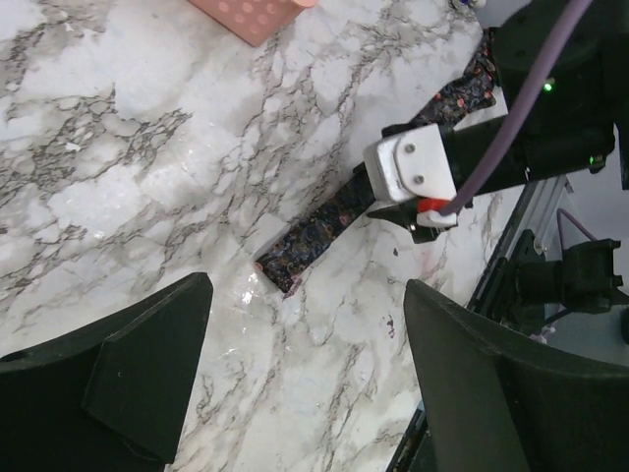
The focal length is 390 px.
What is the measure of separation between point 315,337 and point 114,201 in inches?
8.03

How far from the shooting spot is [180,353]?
117 millimetres

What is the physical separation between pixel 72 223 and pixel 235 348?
0.15 m

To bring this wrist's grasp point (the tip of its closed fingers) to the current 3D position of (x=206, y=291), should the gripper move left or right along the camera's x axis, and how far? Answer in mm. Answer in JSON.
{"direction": "left", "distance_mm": 35}

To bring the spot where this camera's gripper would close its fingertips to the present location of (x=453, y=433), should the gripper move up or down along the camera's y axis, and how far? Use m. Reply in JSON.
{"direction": "down", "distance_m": 0.027}

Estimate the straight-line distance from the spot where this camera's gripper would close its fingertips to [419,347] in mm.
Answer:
49

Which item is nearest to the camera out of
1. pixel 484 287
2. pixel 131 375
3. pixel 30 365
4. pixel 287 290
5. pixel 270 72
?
pixel 30 365

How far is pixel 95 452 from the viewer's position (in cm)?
7.8

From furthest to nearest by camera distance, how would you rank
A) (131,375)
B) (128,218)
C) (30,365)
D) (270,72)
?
(270,72) → (128,218) → (131,375) → (30,365)

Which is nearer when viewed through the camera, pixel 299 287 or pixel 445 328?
pixel 445 328

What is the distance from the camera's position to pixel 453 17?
1.945 ft

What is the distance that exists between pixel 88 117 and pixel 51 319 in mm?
138

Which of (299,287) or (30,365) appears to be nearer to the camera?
(30,365)

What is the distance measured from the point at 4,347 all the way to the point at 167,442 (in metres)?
0.18

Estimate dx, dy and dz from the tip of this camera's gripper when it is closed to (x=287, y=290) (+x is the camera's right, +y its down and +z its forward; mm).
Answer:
(-19, 24, 183)

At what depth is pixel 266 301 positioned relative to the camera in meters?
0.33

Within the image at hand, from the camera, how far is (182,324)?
11.9 centimetres

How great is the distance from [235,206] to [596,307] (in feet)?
1.51

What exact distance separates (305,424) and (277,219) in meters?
0.18

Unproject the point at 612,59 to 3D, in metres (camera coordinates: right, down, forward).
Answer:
(0.157, -0.096, 0.202)

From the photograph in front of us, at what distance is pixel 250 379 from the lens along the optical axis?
312 millimetres

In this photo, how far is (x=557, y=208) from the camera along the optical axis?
0.72m

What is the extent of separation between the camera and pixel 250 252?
32.8 cm

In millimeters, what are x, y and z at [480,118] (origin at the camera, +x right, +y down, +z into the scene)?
(253, -189, 593)

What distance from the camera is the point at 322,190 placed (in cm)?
38.6

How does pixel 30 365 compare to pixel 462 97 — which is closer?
pixel 30 365

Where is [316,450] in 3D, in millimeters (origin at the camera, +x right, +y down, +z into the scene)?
(0, 187, 340)
